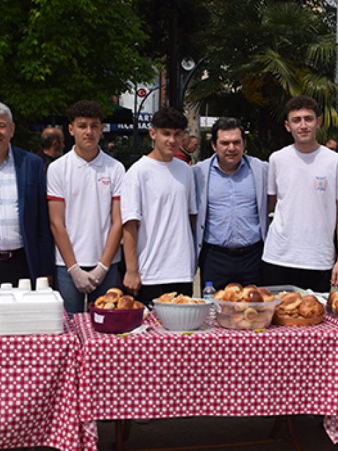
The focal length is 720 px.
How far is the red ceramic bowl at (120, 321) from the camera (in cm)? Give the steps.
Endpoints: (90, 320), (143, 319)
True span ≈ 25.2 cm
Span in the image = √((143 - 90)² + (320 - 319)²) = 53 px
Distance = focal length × true span / span in the image = 720 × 25.2 / 53 = 342.3 cm
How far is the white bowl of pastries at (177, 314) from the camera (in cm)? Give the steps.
Endpoints: (150, 305), (209, 314)
True span ≈ 28.8 cm
Span in the image = √((209 - 150)² + (314 - 305)²) = 60 px
Distance = focal length × true span / span in the image = 720 × 28.8 / 60 = 345.6 cm
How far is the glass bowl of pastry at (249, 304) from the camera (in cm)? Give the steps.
Endpoints: (213, 302), (277, 302)
True span ≈ 31.7 cm
Span in the image = 277 - 213 = 64 px
Distance = focal length × true span / span in the image = 720 × 31.7 / 64 = 356.6 cm
